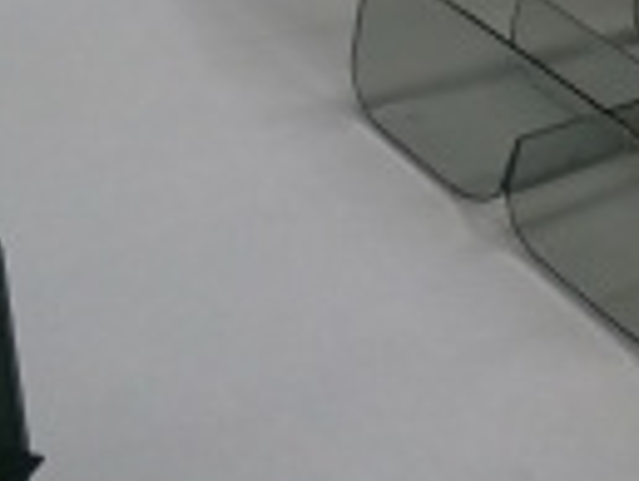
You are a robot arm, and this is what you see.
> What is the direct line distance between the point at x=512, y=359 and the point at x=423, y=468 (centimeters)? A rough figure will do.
Around 4 cm.
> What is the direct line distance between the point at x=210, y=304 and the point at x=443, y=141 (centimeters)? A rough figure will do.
Around 8 cm.
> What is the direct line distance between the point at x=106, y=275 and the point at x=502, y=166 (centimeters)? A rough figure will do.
Around 9 cm.
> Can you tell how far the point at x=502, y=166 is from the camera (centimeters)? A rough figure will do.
Around 25 cm.
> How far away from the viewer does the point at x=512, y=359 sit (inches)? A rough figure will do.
Around 9 in.
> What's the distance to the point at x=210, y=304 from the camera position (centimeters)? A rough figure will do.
Around 22 cm.
